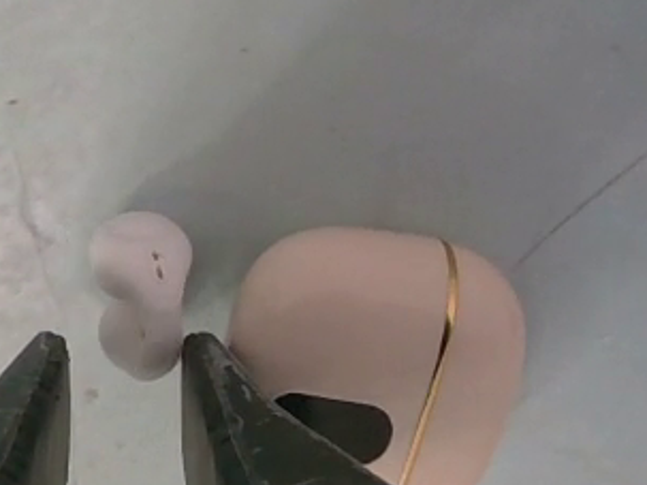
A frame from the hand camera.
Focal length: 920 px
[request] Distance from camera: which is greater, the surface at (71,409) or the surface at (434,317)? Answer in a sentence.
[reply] Comparing the surface at (71,409) with the surface at (434,317), the object at greater depth is the surface at (71,409).
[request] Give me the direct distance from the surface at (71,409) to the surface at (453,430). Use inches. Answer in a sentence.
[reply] The estimated distance from the surface at (453,430) to the surface at (71,409) is 2.7 inches.
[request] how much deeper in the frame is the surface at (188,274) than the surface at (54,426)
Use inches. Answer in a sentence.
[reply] The offset in depth of the surface at (188,274) relative to the surface at (54,426) is 1.0 inches.
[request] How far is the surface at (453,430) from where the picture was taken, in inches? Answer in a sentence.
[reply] The range from the camera to the surface at (453,430) is 5.8 inches.
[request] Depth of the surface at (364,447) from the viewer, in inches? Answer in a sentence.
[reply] Seen from the camera, the surface at (364,447) lies at a depth of 5.7 inches.
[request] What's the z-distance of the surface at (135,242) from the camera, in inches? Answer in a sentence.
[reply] From where the picture was taken, the surface at (135,242) is about 5.7 inches away.
